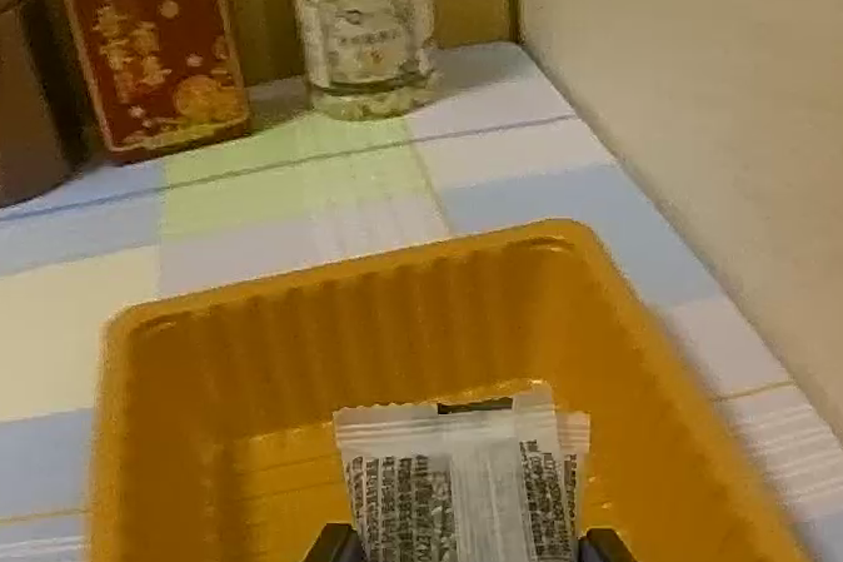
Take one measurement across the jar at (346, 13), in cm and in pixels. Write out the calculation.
True size ≈ 9.5 cm
Opposite edges: (296, 20), (431, 2)
Size in pixels = √((431 − 296)² + (20 − 2)²) = 136 px
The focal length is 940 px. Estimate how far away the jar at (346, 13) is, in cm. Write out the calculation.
Distance = focal length × true size / size in pixels = 940 × 9.5 / 136 = 65.7 cm
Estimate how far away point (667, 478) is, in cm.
32.1
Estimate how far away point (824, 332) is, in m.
0.384
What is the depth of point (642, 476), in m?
0.341
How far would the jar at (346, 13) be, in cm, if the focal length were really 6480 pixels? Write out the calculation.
Distance = focal length × true size / size in pixels = 6480 × 9.5 / 136 = 452.6 cm
